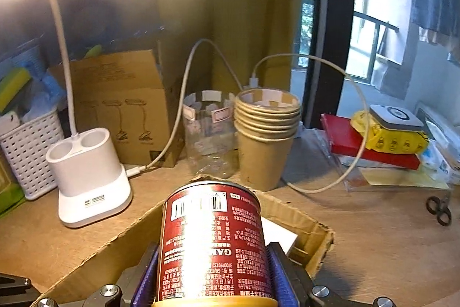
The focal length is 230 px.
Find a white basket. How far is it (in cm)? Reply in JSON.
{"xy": [26, 144], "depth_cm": 22.6}
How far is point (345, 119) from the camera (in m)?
0.35
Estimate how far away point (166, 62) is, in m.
0.23
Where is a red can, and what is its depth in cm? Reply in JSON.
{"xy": [214, 281], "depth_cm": 7.7}
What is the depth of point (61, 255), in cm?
21.2
